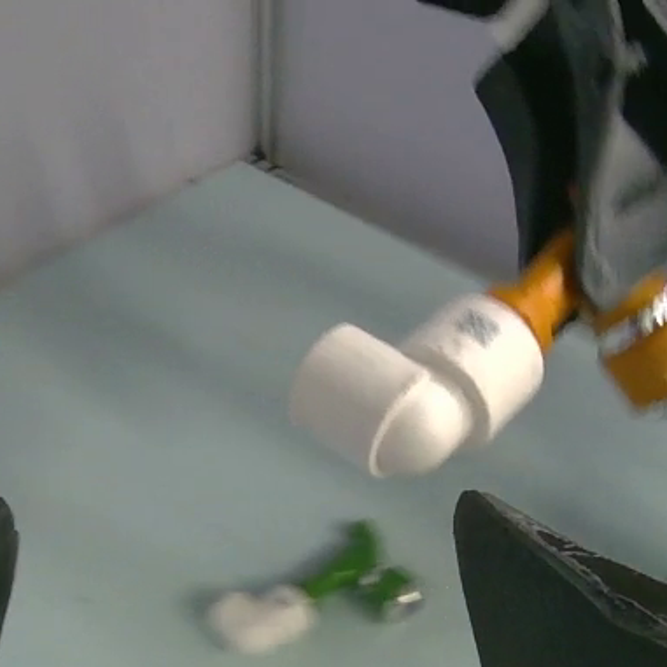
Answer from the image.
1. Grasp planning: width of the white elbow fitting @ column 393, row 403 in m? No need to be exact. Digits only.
0.04
